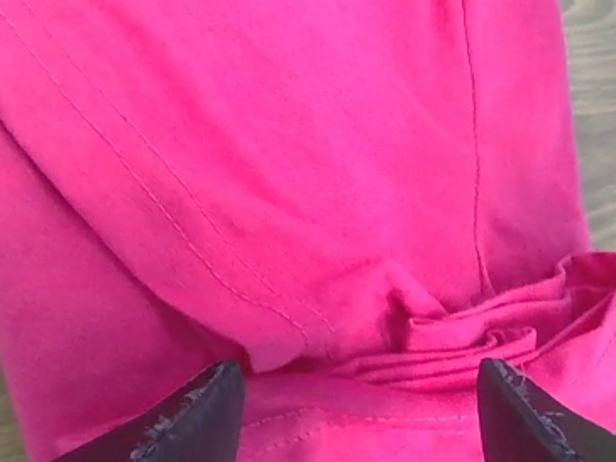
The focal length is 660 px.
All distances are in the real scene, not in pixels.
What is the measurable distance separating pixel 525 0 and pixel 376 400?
159 mm

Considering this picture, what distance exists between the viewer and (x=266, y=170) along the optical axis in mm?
170

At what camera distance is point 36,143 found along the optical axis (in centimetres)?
14.2

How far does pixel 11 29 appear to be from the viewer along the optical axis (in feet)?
0.47

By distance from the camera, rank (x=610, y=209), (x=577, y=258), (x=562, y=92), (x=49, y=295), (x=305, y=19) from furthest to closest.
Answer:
(x=610, y=209) > (x=562, y=92) > (x=577, y=258) > (x=305, y=19) > (x=49, y=295)

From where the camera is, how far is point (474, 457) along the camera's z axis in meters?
0.19

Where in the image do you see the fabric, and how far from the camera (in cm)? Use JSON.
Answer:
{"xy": [359, 378], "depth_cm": 16.8}

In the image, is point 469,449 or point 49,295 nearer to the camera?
point 49,295

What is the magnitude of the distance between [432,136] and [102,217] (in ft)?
0.35

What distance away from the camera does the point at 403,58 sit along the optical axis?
205 mm

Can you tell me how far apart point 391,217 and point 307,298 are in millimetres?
39

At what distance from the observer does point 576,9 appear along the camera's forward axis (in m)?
0.29

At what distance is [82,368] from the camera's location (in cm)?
14.1

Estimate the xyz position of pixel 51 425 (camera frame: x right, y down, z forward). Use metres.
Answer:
(-0.053, 0.040, 0.136)

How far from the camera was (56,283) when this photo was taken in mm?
142

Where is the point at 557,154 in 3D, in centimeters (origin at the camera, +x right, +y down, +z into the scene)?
(9.3, -2.9, 24.0)

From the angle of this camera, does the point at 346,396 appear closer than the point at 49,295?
No

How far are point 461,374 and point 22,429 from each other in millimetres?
108
